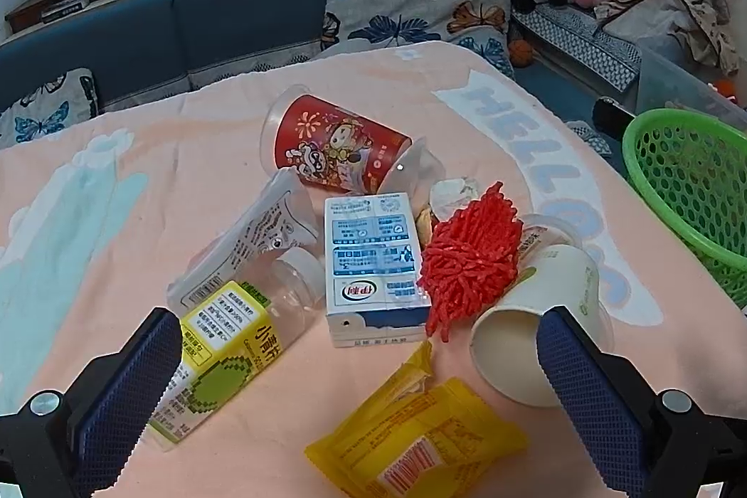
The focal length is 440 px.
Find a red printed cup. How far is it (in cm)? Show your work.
Pixel: (334, 149)
Edge pixels: (267, 117), (387, 175)
Span in pixels = sqrt((387 - 267)**2 + (175 - 117)**2) = 133 px
Actual span ~ 11.3 cm
Distance = focal length * actual span / span in pixels = 440 * 11.3 / 133 = 37.4 cm
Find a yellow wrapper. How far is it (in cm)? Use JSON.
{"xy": [410, 450], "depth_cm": 18.7}
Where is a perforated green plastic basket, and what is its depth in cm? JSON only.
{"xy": [721, 193], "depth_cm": 44.0}
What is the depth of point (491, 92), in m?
0.53
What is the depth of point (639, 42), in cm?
78.9
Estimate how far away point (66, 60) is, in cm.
112.7
